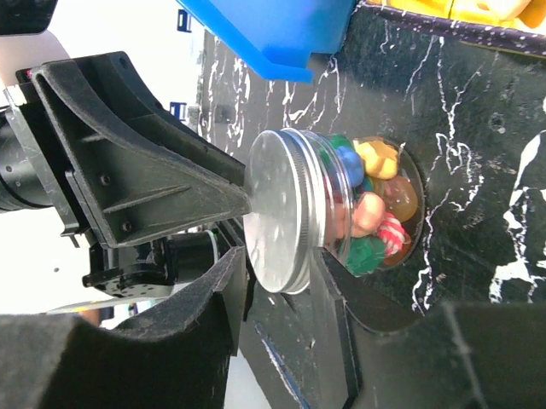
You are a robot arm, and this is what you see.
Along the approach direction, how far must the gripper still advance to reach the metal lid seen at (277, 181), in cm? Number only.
4.3
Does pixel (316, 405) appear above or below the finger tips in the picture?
below
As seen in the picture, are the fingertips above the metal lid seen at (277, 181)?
no
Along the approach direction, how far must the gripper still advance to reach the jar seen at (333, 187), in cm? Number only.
3.2
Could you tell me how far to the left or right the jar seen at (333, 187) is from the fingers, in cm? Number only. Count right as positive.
+2.5
